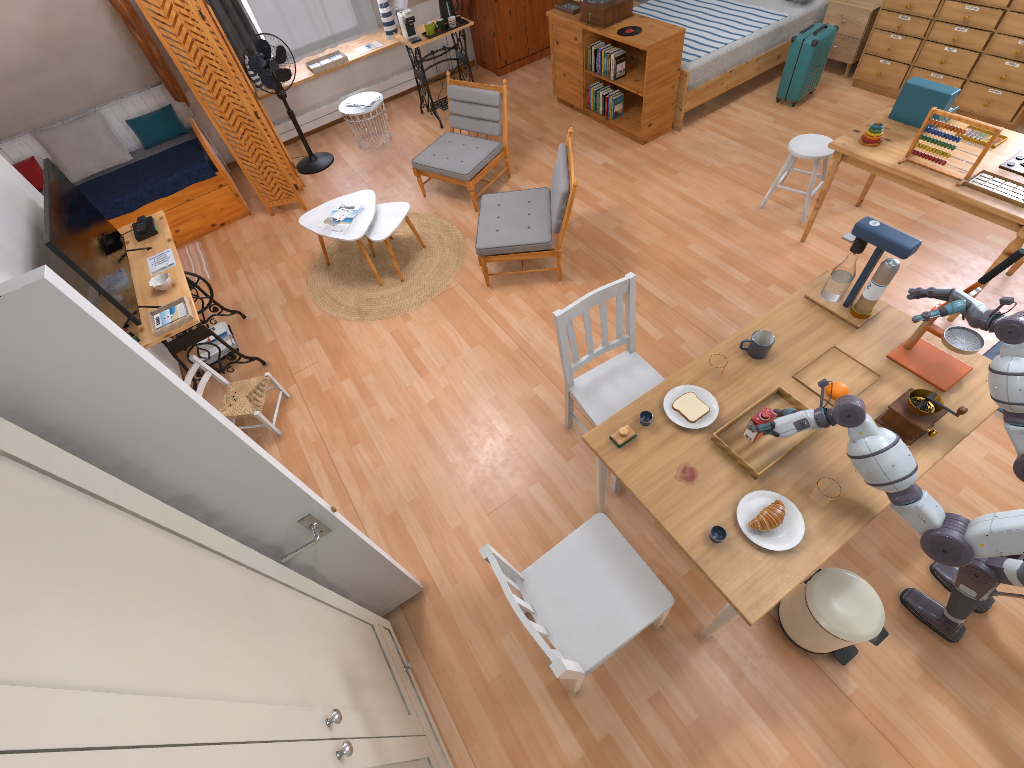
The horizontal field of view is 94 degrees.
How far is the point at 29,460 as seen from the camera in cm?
75.1

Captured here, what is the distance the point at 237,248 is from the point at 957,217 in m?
5.571

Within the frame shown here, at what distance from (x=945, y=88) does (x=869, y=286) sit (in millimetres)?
1734

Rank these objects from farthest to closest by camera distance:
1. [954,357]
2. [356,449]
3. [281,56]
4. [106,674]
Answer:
[281,56], [356,449], [954,357], [106,674]

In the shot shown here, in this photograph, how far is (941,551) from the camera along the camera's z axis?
1338 millimetres

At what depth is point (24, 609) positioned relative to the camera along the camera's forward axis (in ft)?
2.012

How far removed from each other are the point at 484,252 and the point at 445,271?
1.756 ft

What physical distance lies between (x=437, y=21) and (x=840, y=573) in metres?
5.256

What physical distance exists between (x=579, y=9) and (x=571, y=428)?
3.876 m

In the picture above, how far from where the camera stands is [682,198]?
378.8cm

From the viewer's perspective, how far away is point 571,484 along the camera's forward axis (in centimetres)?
251.9

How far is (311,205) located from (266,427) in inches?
97.21

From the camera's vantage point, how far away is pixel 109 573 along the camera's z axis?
30.82 inches

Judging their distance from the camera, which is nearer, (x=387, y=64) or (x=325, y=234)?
(x=325, y=234)

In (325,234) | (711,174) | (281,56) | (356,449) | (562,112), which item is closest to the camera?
(356,449)

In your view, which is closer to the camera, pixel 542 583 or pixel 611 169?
pixel 542 583

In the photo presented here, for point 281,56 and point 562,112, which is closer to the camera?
point 281,56

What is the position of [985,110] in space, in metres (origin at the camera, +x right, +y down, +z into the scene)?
(3.665, -2.117, 3.694)

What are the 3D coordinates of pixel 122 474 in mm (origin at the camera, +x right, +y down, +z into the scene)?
(-821, 191, 1006)

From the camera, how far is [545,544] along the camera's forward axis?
2.356 metres

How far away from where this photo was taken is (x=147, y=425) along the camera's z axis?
961mm

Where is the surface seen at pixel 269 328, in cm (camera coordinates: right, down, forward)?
(-181.2, -41.5, 356.6)

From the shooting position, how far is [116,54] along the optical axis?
3821 millimetres
